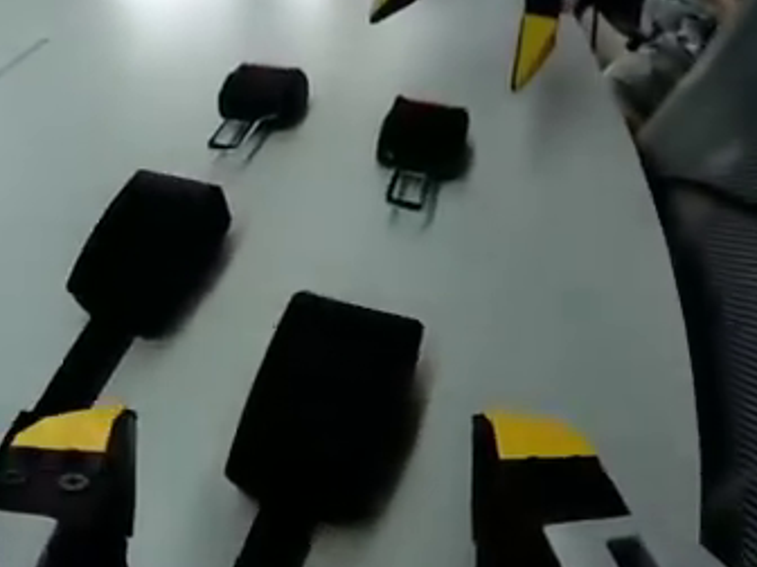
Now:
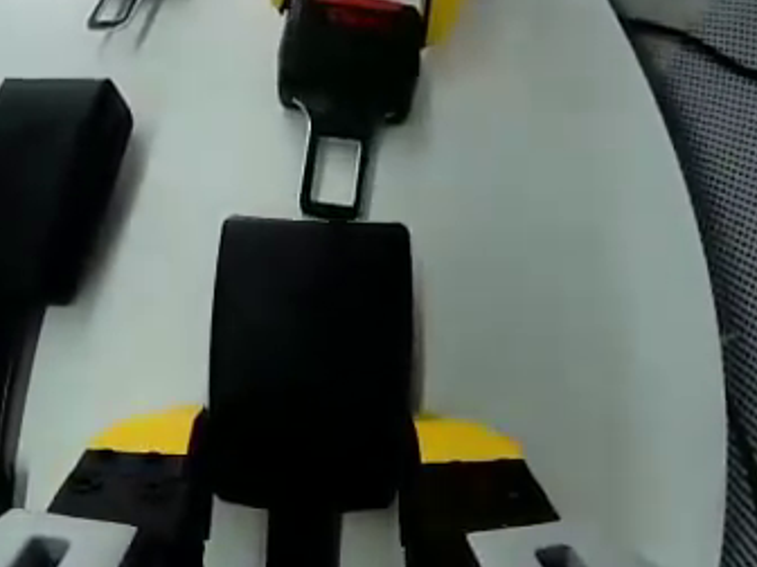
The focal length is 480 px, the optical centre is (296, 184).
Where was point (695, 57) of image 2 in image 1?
[718, 206]
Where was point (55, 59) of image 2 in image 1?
[175, 164]
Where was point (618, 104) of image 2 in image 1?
[637, 249]
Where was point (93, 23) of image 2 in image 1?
[212, 144]
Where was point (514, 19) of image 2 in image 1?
[554, 176]
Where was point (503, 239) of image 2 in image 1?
[508, 350]
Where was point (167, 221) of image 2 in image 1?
[244, 299]
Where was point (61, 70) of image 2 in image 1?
[183, 172]
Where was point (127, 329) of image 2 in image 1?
[195, 369]
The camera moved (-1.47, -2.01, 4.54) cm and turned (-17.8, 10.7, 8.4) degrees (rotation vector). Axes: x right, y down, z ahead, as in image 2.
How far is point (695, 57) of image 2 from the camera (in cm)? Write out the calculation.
In image 1: (718, 206)
Lens distortion: too large to triangulate
Depth by eye: about 18.2 cm
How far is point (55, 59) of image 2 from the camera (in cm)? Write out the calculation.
In image 1: (175, 164)
Lens distortion: too large to triangulate
Depth by eye: about 19.4 cm
